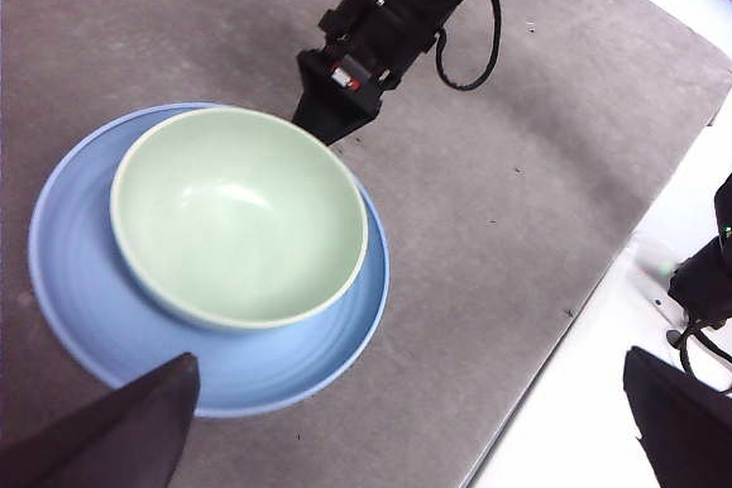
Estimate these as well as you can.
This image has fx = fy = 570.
[request] What's the lateral misalignment of the plate at (77,291) relative to the jaws? Give it in millimetres. No need to be exact.
[reply] left: 183 mm
[request] The bowl at (234,210): left or right of the hand?
[reply] left
[request] How much more must the gripper move forward for its fingers to be level with the bowl at (234,210)? Give it in millimetres. No need to be exact.
[reply] 248 mm
[request] Compute the distance along the gripper's forward axis from the finger tips to the plate at (77,291). Give it in millimetres. No need to be exact.
[reply] 175 mm
